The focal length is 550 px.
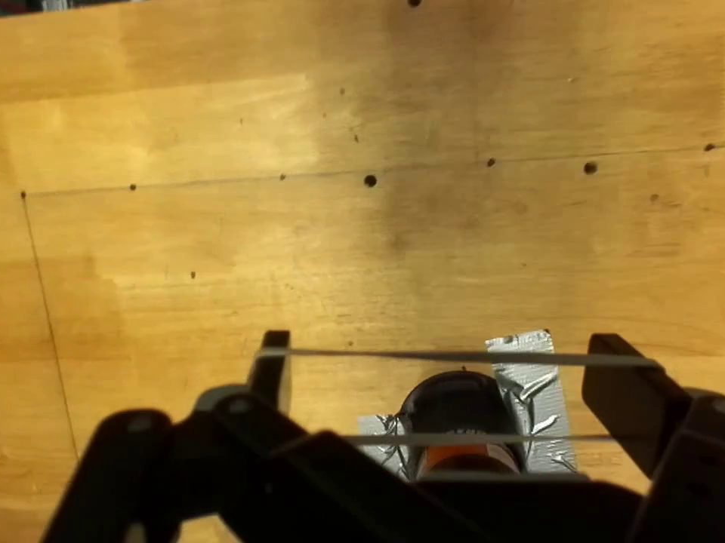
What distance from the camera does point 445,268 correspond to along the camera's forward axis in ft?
1.42

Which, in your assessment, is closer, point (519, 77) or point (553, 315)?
point (519, 77)

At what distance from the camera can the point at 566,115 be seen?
0.40 metres

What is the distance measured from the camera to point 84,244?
0.47 m

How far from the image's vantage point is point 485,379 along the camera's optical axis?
0.44 meters

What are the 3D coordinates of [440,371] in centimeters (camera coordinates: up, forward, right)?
(-8.1, 45.0, 6.3)

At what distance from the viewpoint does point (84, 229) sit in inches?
18.22

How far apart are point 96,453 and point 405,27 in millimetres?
376

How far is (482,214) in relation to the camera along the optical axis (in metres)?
0.42

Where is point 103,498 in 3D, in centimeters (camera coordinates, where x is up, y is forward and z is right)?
(-3.5, 8.3, -4.0)

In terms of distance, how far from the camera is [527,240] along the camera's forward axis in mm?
420

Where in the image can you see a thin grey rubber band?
(465, 357)

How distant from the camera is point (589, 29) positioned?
1.263 ft

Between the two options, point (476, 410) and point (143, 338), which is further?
point (143, 338)

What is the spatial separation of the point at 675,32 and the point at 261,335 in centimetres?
37.2

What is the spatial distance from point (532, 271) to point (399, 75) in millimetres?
176

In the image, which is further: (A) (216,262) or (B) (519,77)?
(A) (216,262)

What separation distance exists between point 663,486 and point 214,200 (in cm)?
40.4
